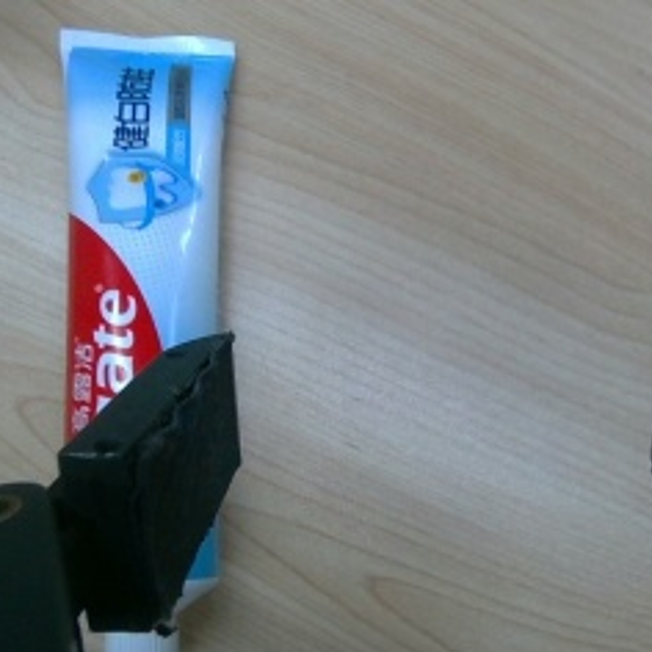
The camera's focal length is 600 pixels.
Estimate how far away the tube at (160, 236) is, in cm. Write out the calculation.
Physical span ≈ 4.1 cm
Endpoints: (70, 236), (216, 236)
Span in pixels = 216 − 70 = 146 px
Depth = focal length × physical span ÷ span in pixels = 600 × 4.1 ÷ 146 = 16.8 cm
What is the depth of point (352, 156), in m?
0.22
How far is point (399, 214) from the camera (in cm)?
21.6
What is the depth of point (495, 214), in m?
0.22
